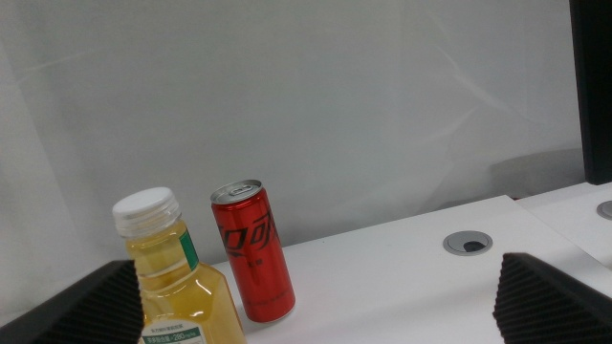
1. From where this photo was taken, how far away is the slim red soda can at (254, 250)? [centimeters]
The depth is 43.0 centimeters.
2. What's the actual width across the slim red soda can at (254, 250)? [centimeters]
Best guess: 5.6 centimeters.
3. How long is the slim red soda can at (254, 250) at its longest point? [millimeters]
Best guess, 153 millimeters.
